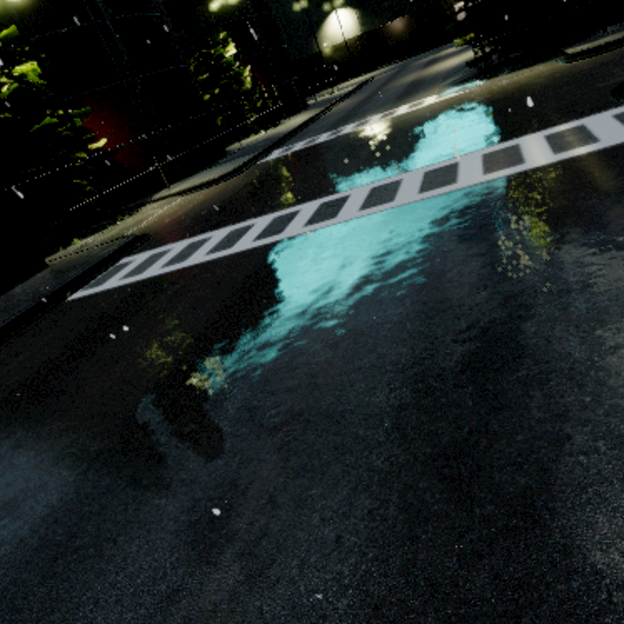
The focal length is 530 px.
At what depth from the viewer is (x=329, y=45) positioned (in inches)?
3017

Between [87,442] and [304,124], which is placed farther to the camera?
[304,124]

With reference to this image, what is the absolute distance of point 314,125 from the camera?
34.7m

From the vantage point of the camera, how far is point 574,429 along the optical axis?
4010 millimetres

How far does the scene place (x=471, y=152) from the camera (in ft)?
42.7

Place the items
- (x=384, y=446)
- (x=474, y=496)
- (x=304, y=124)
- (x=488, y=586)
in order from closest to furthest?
(x=488, y=586)
(x=474, y=496)
(x=384, y=446)
(x=304, y=124)

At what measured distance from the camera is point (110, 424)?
7.13 meters

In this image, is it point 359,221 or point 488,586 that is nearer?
point 488,586

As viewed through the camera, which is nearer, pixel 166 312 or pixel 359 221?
pixel 166 312

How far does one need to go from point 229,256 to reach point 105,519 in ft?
26.6

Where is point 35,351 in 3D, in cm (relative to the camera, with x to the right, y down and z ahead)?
(-576, 81, 1155)

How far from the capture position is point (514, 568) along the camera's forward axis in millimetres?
3236

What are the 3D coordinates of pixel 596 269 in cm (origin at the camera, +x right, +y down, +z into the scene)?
(327, -49, 595)

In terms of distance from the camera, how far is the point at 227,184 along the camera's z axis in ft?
80.0

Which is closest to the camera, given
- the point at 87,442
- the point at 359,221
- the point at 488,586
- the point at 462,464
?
the point at 488,586

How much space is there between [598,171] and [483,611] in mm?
7923

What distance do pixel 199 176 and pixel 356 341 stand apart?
25303 millimetres

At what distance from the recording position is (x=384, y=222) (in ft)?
34.5

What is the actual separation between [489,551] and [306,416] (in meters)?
2.52

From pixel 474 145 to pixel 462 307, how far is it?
8.66 meters

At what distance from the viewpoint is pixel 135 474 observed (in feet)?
19.1

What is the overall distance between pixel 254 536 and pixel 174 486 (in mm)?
1368

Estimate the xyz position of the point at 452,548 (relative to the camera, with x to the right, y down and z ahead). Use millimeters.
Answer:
(951, 1575, 3529)
